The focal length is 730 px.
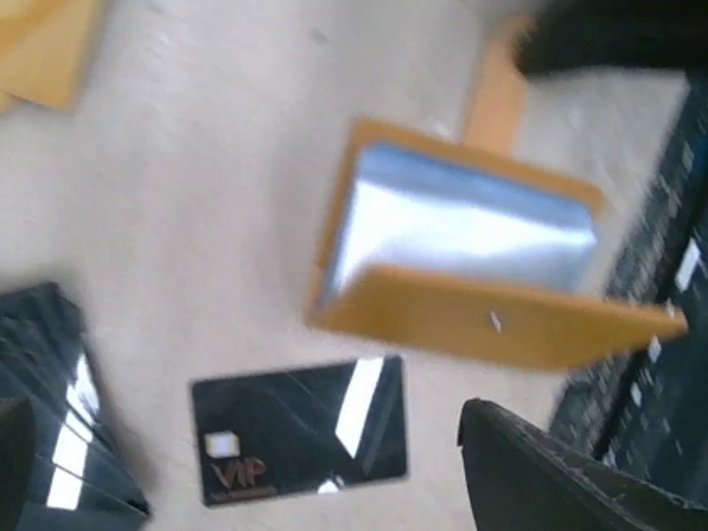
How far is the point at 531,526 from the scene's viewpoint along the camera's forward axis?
0.349ft

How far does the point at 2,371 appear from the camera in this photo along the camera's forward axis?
236 mm

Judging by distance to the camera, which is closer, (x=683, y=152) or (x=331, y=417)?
(x=331, y=417)

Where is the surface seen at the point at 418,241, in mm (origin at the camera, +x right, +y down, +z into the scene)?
(24, -9, 281)

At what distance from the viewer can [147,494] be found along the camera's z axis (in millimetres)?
275

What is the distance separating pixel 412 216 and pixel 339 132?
0.04 metres

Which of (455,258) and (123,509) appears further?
(455,258)

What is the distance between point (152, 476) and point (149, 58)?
0.16m

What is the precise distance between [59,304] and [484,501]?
0.17 m

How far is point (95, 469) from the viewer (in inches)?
9.76

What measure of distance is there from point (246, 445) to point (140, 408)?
0.04 meters

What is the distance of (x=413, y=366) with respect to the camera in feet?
0.96

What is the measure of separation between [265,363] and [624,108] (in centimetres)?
17.4

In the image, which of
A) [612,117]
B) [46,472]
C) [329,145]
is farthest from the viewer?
[612,117]

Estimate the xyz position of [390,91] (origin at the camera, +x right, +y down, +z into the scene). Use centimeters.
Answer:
(1.3, -6.5, 27.6)

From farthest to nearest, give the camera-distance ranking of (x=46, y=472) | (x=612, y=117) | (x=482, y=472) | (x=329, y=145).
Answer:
(x=612, y=117), (x=329, y=145), (x=46, y=472), (x=482, y=472)

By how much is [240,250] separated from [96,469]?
0.10 metres

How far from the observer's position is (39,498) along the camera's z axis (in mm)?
243

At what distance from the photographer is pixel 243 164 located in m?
0.27

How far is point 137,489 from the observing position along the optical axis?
255mm

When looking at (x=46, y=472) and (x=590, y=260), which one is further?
(x=590, y=260)

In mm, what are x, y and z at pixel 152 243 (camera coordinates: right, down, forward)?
(-75, -8, 262)

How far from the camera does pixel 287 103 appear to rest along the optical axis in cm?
26.7
